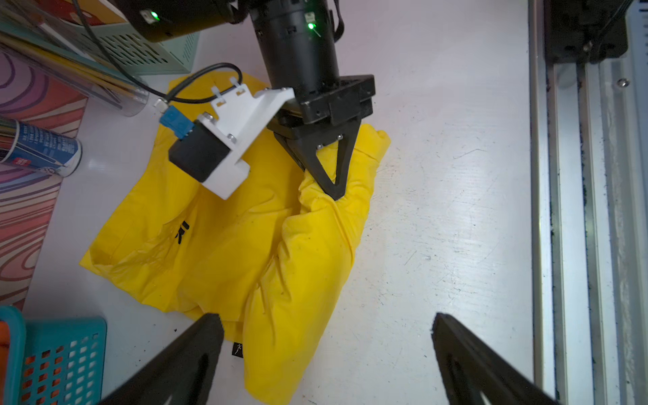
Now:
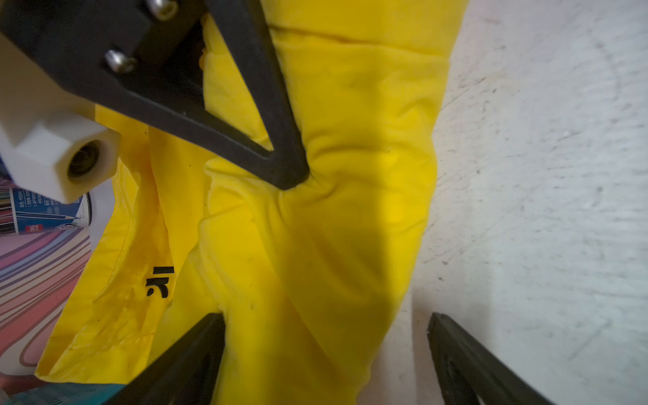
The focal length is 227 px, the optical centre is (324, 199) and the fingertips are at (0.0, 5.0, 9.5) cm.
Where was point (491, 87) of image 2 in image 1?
[395, 169]
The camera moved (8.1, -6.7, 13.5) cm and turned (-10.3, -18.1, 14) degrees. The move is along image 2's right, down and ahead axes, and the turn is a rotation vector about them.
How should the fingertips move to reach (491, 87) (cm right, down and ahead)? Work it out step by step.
Match in image 1: (395, 169)
Lens distortion: small, but non-square pixels can throw off triangulation
Estimated depth ≈ 9.8 cm
Right of the camera ≈ 7.2 cm
Down from the camera ≈ -4.5 cm
From the fingertips = (right, down, depth) − fingertips = (7.2, -4.5, 9.8) − (0.0, 5.0, 9.5) = (7.2, -9.5, 0.3) cm
Between the fingers? no
